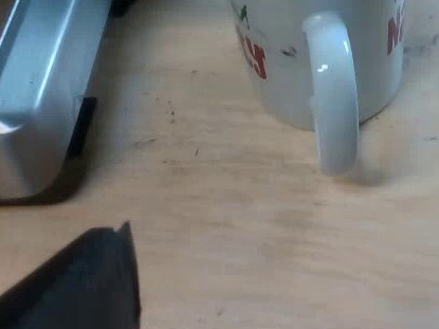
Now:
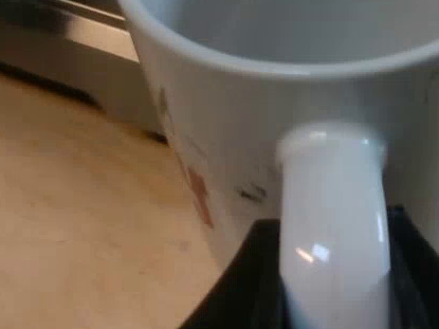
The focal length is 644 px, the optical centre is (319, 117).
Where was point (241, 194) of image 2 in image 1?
moved
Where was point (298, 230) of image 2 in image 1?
moved
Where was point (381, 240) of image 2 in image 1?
moved
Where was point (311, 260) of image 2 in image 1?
moved
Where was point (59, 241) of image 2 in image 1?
out of view
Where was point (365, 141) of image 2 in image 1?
moved
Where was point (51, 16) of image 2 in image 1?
out of view
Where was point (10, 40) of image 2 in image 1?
out of view
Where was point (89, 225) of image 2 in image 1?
out of view
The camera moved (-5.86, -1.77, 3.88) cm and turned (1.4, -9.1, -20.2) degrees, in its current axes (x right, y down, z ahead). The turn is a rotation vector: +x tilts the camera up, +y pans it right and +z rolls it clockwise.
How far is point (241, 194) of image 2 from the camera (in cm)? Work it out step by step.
In image 1: it moved, so can't triangulate
Depth by eye ≈ 13.3 cm
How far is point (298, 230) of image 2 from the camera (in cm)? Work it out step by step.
In image 1: it moved, so can't triangulate
Depth by eye ≈ 9.4 cm
